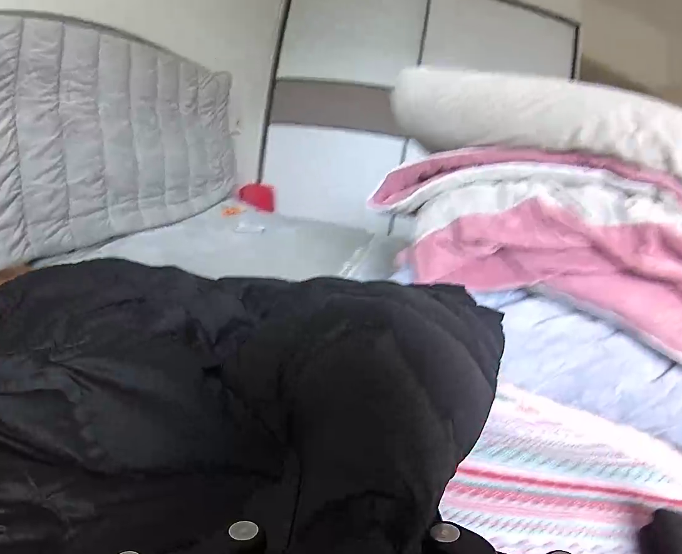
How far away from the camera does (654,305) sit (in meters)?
0.36

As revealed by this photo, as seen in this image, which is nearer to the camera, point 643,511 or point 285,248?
point 643,511

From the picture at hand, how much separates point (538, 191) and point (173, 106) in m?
1.19

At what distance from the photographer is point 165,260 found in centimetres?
88.8

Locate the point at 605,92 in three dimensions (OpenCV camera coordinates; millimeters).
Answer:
(342, -268, 385)

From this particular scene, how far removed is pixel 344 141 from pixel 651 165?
195.7 cm

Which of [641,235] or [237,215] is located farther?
[237,215]

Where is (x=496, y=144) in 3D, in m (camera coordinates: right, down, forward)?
(0.213, -0.194, 0.492)

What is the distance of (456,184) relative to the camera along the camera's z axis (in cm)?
54.4

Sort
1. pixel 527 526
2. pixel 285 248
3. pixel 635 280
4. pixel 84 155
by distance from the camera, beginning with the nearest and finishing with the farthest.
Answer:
1. pixel 527 526
2. pixel 635 280
3. pixel 84 155
4. pixel 285 248

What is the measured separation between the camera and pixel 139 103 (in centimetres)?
97.8

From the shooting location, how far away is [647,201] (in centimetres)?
35.2

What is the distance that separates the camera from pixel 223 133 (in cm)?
156.0

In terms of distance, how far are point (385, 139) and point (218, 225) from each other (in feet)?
3.87

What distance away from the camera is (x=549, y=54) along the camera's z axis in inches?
68.39

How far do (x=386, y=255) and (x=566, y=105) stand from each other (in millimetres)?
877

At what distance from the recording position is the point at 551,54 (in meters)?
1.74
